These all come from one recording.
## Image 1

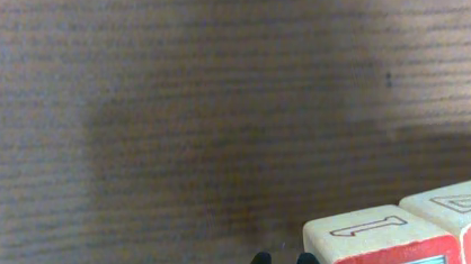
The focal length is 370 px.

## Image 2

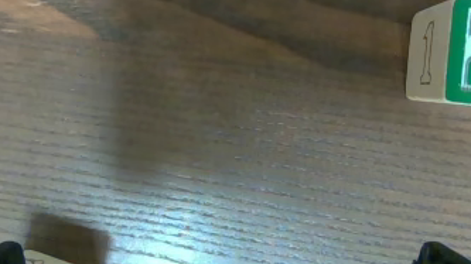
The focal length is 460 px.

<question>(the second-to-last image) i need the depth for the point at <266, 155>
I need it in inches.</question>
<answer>Approx. 4.0 in</answer>
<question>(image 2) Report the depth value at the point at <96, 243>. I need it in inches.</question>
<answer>Approx. 6.4 in</answer>
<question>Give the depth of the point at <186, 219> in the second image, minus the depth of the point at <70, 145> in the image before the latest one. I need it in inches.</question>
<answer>2.4 in</answer>
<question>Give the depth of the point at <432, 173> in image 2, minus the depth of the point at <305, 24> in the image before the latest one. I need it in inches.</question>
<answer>2.3 in</answer>
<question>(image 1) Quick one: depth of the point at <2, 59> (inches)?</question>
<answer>Approx. 3.9 in</answer>
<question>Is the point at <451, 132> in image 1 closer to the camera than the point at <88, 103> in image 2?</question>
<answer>Yes</answer>
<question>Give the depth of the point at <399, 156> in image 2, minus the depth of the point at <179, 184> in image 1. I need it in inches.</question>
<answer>2.3 in</answer>
